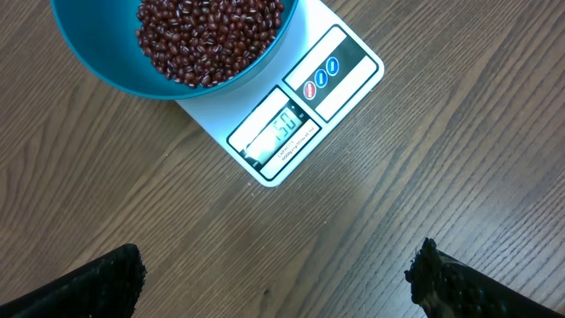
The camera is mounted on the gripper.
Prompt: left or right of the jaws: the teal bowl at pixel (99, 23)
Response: left

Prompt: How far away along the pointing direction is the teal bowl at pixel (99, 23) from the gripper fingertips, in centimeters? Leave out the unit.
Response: 16.8

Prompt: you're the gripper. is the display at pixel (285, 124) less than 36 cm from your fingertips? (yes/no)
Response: Yes

